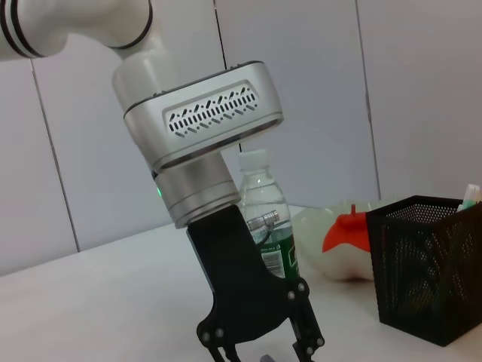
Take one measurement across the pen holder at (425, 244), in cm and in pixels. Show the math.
Actual span: about 13.3 cm
Edge pixels: (424, 197), (424, 338)
Span in the image = 338 - 197 = 141 px
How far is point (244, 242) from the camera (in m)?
0.316
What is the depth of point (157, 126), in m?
0.280
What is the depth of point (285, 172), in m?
0.959
